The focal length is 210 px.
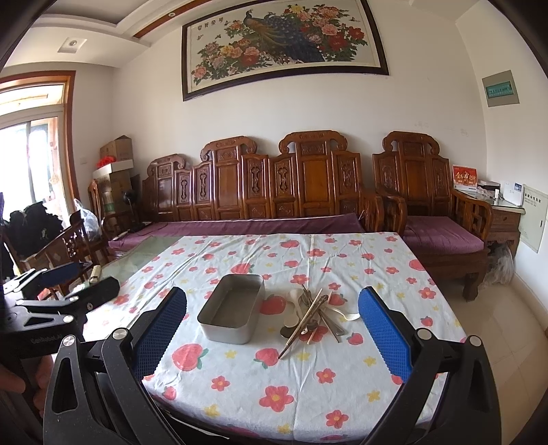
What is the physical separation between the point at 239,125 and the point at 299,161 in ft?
1.96

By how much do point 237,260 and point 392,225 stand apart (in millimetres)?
856

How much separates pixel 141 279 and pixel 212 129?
1.43 meters

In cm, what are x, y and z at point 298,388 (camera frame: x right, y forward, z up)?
(4.5, 29.5, -27.6)

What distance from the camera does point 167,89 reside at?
1.57 meters

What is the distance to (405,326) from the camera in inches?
2.85

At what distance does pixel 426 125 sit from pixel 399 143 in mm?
341

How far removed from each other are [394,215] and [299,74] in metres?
1.27

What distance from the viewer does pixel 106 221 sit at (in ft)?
4.87

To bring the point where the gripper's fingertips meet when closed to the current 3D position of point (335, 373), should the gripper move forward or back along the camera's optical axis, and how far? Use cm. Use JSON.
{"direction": "forward", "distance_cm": 18.3}

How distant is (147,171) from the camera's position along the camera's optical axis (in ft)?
6.15

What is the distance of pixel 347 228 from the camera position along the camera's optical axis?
123.1cm

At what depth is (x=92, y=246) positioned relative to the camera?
1404mm

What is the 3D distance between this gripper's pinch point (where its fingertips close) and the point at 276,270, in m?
0.57

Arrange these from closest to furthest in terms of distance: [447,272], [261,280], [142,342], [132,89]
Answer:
[142,342] < [261,280] < [447,272] < [132,89]

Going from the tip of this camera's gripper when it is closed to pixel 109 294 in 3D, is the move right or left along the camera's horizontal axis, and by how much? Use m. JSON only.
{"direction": "left", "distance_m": 0.129}

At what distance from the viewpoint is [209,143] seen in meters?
1.65

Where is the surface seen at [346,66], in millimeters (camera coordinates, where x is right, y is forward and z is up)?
(577, 1199, 1285)

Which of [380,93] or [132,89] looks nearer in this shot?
[380,93]

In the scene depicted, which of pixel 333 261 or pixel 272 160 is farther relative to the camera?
pixel 272 160

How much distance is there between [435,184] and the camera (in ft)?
4.12

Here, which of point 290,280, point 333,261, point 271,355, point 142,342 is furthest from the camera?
point 333,261

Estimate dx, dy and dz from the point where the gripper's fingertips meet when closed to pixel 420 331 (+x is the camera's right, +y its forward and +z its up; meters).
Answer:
(0.061, -0.064, -0.006)

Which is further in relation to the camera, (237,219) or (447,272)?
(237,219)

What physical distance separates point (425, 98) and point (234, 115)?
5.338ft

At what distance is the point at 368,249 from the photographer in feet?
2.46

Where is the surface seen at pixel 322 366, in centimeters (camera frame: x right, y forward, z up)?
(9.3, 33.3, -25.7)
